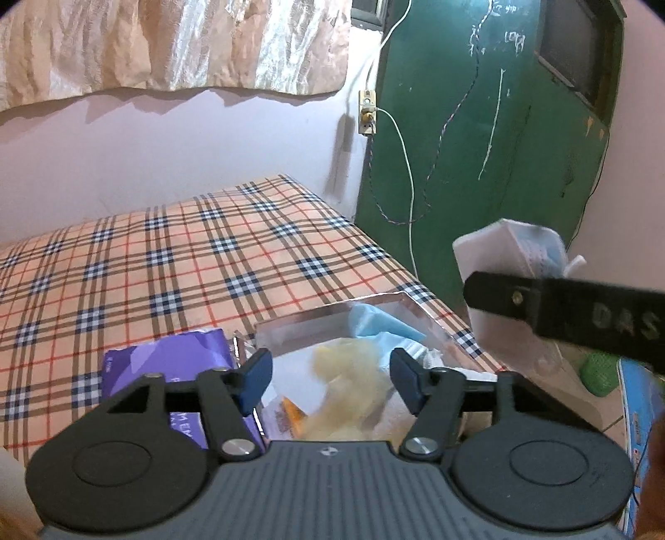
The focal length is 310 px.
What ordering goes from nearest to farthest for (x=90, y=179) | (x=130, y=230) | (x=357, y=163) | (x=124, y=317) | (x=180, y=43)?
1. (x=124, y=317)
2. (x=130, y=230)
3. (x=180, y=43)
4. (x=90, y=179)
5. (x=357, y=163)

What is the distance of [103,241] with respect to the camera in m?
0.392

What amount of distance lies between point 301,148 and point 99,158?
2.249ft

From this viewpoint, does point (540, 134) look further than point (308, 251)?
Yes

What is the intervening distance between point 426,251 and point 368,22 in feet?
2.825

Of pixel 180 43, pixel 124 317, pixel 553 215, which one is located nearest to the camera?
pixel 124 317

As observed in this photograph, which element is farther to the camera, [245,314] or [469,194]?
[469,194]

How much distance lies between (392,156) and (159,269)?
0.847 metres

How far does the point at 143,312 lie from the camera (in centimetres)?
30.6

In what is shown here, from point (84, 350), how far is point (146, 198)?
77.4 centimetres

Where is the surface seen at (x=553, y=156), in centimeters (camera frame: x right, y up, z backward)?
(63.3, 36.7, -67.0)

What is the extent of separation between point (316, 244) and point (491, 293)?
0.348 m

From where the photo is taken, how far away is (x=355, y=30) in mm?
815

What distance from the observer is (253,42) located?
0.704m

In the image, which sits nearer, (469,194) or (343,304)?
(343,304)

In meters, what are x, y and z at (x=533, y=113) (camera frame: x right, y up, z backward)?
(0.485, 0.413, -0.548)

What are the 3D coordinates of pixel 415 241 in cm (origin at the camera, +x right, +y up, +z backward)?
(26.9, 13.8, -97.8)

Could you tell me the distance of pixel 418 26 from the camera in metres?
0.705

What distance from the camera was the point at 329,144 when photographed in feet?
3.469

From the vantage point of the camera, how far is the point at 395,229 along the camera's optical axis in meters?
1.060

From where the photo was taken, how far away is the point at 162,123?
739mm

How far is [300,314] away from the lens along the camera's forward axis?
0.295 metres

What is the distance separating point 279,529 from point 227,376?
2.66 inches
